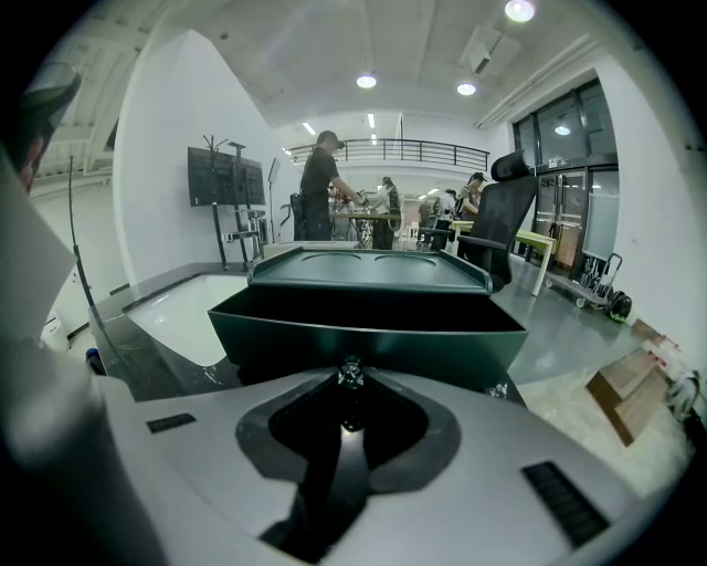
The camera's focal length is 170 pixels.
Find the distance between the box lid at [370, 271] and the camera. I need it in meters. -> about 0.16 m
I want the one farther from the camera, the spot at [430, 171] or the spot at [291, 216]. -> the spot at [430, 171]
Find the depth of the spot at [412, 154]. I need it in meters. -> about 4.10 m
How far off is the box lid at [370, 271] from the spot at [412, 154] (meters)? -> about 5.88 m
